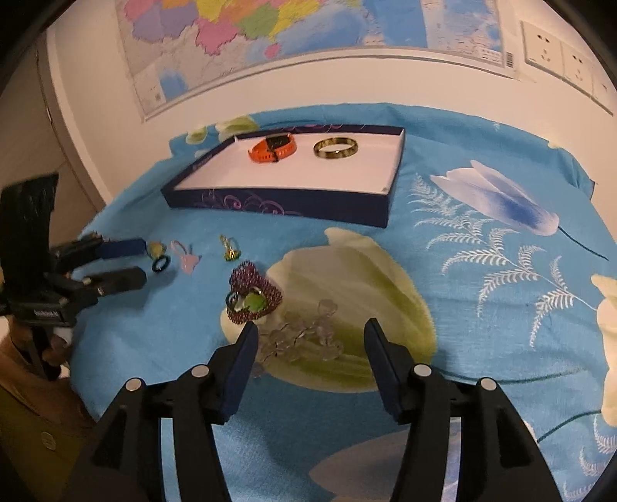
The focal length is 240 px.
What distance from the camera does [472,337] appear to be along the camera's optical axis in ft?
0.359

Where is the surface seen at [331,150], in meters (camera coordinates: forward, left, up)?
(0.301, -0.030, 0.163)

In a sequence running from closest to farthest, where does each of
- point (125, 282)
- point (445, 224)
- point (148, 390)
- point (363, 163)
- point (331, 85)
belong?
point (148, 390)
point (125, 282)
point (445, 224)
point (363, 163)
point (331, 85)

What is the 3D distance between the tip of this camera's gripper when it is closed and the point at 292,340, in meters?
0.015

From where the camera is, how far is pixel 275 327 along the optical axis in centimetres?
14.3

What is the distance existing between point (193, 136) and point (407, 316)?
630 millimetres

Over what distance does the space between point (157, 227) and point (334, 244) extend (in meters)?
0.240

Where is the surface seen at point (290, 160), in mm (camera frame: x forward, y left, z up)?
(301, 27, 147)

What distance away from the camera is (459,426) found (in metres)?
0.080

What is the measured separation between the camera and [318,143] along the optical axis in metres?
0.307

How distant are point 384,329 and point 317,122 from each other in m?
0.388

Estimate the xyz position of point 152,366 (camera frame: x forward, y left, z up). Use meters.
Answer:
(0.136, 0.117, -0.073)

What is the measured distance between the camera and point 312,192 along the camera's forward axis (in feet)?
0.606

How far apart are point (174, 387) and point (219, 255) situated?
0.495ft

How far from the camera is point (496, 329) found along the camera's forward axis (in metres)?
0.107

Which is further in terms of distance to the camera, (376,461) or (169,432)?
(169,432)

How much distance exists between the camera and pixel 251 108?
1.361ft

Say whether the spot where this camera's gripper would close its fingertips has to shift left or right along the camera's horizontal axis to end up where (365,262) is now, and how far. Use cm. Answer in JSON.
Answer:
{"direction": "right", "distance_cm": 3.8}

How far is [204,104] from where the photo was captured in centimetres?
43.2

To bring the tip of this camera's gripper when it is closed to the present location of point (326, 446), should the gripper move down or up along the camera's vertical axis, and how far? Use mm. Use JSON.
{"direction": "down", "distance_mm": 51}

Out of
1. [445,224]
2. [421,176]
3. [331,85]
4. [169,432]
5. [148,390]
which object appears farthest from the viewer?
[331,85]

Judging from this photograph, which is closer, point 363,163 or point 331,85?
point 363,163

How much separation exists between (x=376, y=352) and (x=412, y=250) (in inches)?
3.76

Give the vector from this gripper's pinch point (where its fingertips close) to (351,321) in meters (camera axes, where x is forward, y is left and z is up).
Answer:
(0.007, -0.023, 0.004)

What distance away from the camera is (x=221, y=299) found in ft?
0.545

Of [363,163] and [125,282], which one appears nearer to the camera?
[125,282]

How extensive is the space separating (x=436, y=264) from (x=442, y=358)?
69 mm
